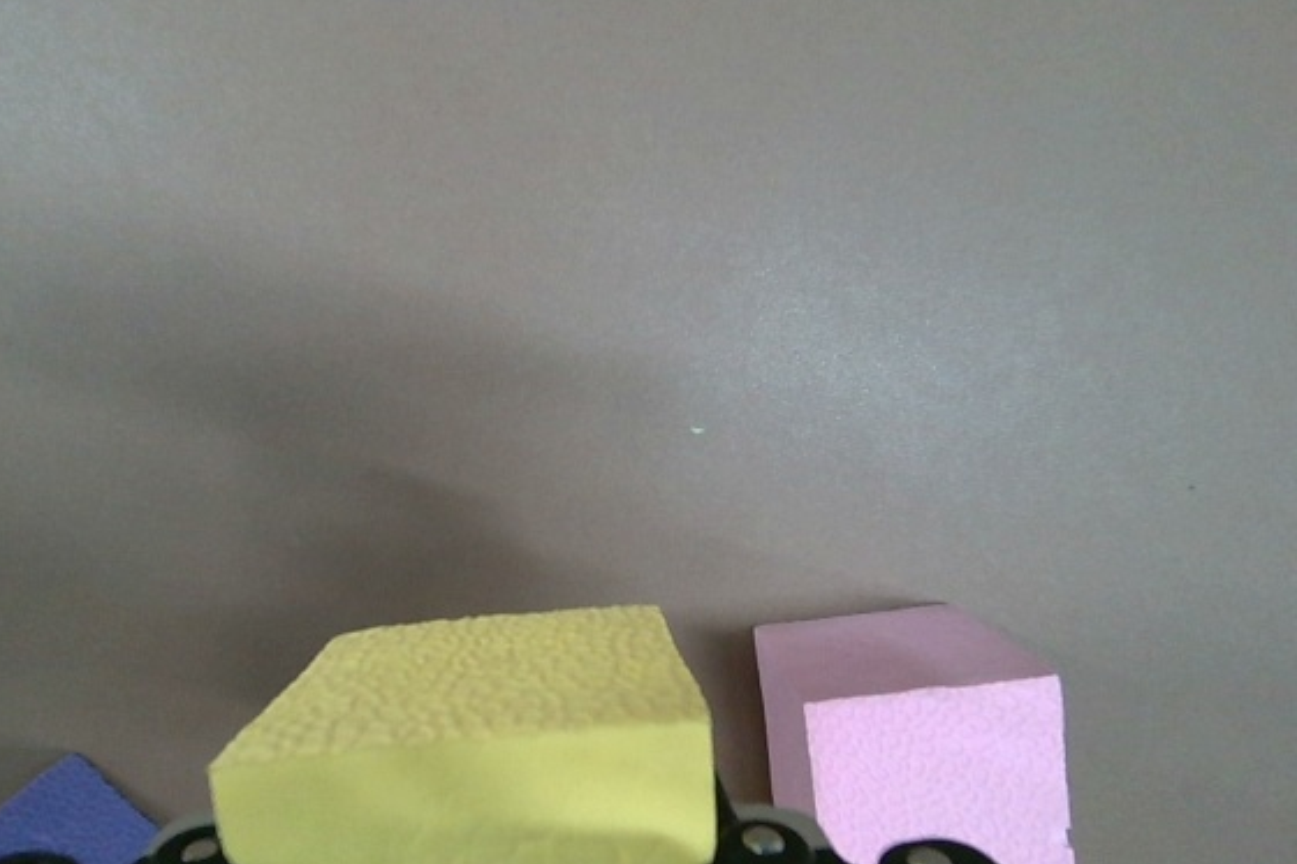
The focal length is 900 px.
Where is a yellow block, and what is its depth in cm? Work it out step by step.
Position in the image: (471, 795)
Endpoints: (215, 812), (712, 783)
Size in the image = √((712 − 215)² + (812 − 783)²) = 498 px
Real size ≈ 5.7 cm
Distance from the camera = focal length × real size / size in the image = 900 × 5.7 / 498 = 10.3 cm
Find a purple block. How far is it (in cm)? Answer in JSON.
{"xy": [913, 721], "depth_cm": 20.8}
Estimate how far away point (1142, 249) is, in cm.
25.1
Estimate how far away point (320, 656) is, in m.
0.140
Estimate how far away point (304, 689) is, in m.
0.125
